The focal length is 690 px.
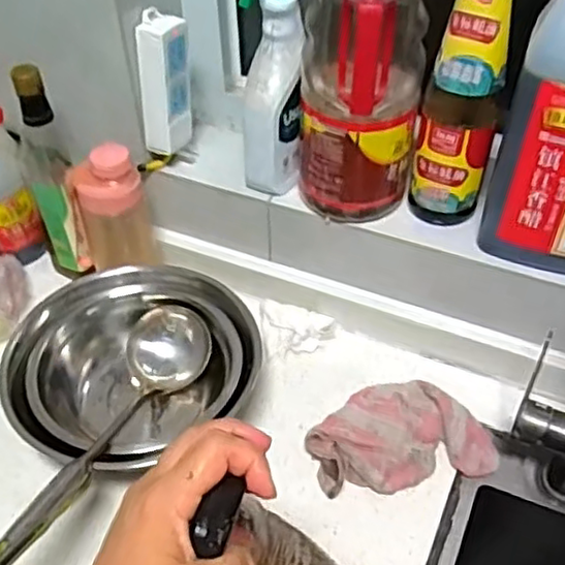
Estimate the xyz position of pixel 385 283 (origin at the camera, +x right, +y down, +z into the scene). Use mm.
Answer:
(115, 2, 769)

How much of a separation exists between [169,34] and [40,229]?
0.289 meters

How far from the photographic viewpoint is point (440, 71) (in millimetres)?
617

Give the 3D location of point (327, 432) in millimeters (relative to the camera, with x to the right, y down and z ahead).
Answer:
(45, 148, 666)

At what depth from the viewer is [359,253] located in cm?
76.7

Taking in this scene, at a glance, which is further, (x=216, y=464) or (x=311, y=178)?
(x=311, y=178)

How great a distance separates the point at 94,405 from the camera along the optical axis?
72.9 centimetres

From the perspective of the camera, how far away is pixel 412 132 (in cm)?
67.3

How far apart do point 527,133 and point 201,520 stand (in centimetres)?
43.8

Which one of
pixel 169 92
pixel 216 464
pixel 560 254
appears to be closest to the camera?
pixel 216 464

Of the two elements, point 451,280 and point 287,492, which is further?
point 451,280

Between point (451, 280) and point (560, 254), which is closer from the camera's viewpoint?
point (560, 254)

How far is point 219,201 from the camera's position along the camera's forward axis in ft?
2.588

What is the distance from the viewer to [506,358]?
735 millimetres

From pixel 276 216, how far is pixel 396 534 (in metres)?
0.361

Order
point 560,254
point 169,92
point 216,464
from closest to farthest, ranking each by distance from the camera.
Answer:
point 216,464, point 560,254, point 169,92

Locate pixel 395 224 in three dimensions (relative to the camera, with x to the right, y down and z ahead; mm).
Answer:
(116, -58, 719)

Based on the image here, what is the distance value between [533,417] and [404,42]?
347 millimetres

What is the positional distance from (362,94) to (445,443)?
336mm

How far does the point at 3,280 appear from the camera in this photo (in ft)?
2.473

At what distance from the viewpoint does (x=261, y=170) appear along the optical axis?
71.5 cm

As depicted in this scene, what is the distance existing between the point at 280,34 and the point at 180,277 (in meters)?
0.247

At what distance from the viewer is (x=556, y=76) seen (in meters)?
0.556
